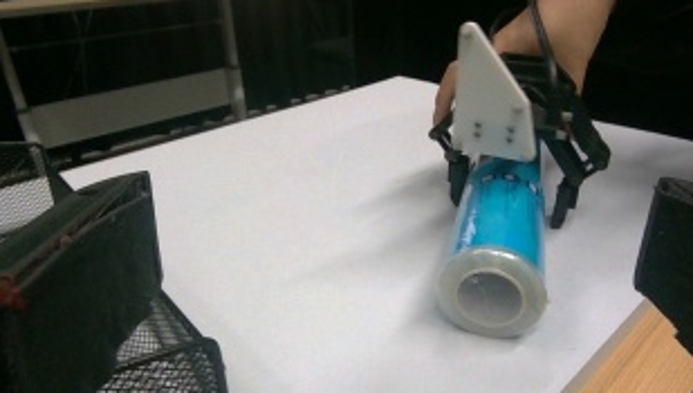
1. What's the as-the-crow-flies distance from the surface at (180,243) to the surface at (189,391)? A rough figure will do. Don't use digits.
two hundred nine millimetres
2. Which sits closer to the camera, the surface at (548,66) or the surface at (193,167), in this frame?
the surface at (548,66)
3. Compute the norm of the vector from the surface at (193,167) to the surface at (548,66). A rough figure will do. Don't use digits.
three hundred sixty-four millimetres
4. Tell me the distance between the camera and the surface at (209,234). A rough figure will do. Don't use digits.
four hundred three millimetres
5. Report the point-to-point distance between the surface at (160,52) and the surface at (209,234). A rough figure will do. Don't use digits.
one thousand nine hundred seventy millimetres
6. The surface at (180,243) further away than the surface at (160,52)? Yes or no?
no
